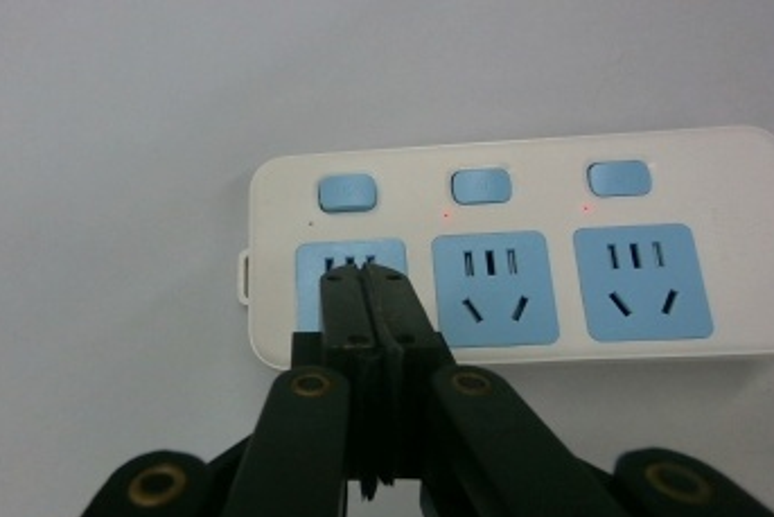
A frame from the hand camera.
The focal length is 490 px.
Prompt: Seen from the camera, which direction should I sweep my arm to get from the power strip seen at (520, 242) over to the blue switch seen at (346, 195): right or left?
A: right
B: left
Response: B

Prompt: A mislabeled point sits on the power strip seen at (520, 242) although it was supposed to mark the blue switch seen at (346, 195). Is the mistake an offset to the right or left?
A: left
B: right
Response: B

